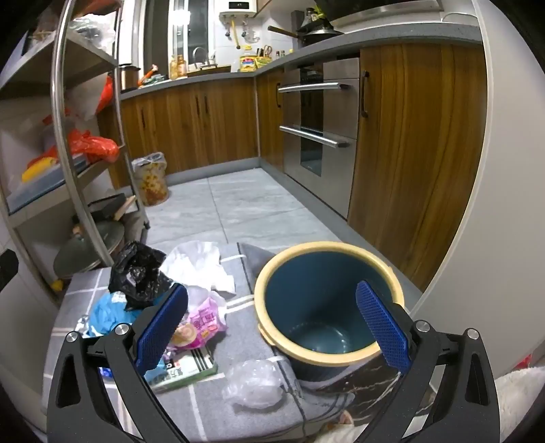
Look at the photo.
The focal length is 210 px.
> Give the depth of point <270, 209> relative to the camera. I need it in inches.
43.1 in
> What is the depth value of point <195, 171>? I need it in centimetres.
148.5 cm
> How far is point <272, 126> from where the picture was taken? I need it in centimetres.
122.6 cm
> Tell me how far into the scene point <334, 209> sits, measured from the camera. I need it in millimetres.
841 mm
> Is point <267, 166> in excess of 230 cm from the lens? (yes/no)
No
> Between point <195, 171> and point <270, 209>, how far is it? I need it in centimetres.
77.0 cm
